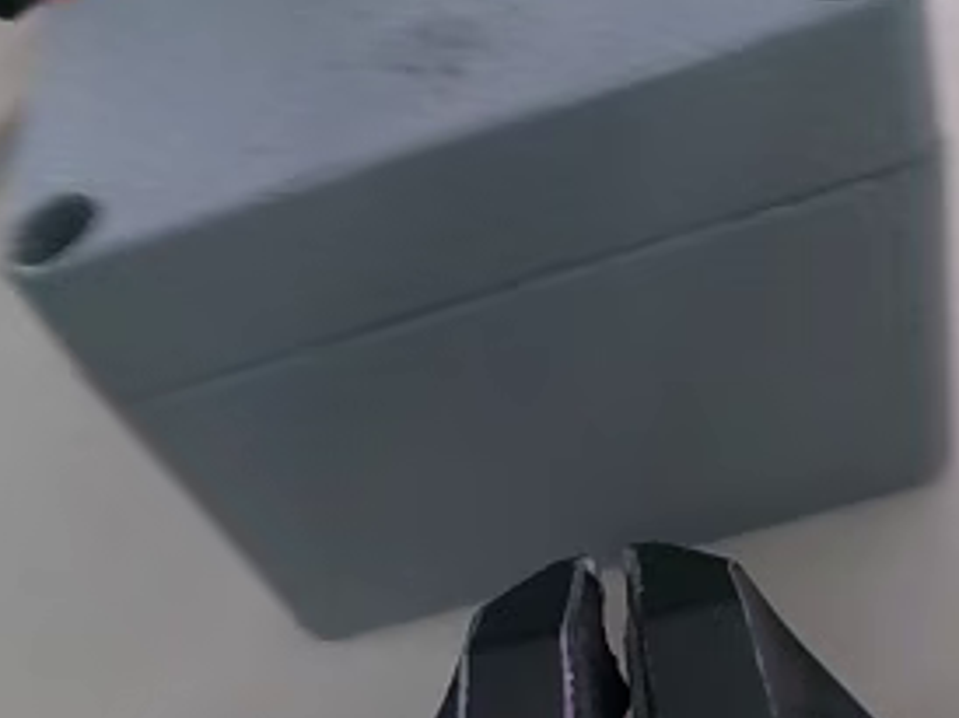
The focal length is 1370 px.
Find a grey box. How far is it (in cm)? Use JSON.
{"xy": [484, 215], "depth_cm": 9.7}
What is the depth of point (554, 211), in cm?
9.7
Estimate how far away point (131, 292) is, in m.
0.10
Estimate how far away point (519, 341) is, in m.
0.10
